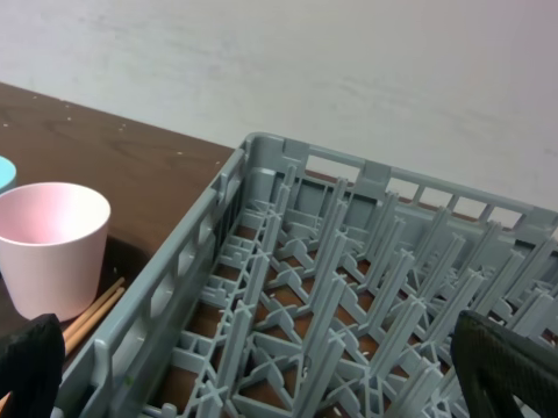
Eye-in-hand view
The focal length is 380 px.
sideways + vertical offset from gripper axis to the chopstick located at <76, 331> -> left by 5.3 inches; down by 4.9 inches
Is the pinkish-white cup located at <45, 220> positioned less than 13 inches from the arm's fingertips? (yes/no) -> yes
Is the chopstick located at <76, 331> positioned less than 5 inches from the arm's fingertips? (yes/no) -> no
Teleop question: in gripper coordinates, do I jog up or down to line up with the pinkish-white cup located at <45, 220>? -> down
